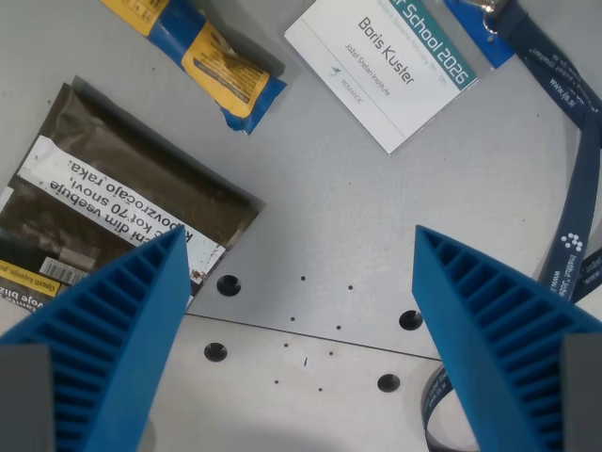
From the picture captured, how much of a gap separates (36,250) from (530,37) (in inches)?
13.59

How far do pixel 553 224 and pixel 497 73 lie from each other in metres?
0.117

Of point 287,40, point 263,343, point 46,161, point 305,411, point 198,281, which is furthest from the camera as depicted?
point 305,411

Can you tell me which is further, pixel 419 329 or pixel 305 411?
pixel 305 411

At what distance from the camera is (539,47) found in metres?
0.346

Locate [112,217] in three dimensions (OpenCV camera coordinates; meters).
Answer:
(-0.132, -0.010, 0.393)

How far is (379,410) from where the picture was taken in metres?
0.469

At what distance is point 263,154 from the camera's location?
37.9 cm

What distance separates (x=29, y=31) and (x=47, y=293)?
0.167 metres

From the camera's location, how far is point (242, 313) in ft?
1.411

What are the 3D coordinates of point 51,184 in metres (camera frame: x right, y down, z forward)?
(-0.169, -0.032, 0.383)

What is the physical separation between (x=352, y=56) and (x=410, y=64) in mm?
37

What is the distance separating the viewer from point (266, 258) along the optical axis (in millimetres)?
411

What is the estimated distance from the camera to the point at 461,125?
37.1cm

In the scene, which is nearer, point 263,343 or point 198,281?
point 198,281

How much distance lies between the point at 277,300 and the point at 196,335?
7.0 centimetres

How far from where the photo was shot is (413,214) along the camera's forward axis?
397 mm

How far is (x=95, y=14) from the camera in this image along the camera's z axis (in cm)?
34.2

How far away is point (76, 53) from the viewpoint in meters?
0.351

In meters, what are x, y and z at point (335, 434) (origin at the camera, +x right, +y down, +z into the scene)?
(0.026, 0.170, 0.480)

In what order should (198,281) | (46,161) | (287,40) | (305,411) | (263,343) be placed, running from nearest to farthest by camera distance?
(287,40), (46,161), (198,281), (263,343), (305,411)

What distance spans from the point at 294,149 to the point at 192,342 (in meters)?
0.173

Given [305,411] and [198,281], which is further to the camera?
[305,411]
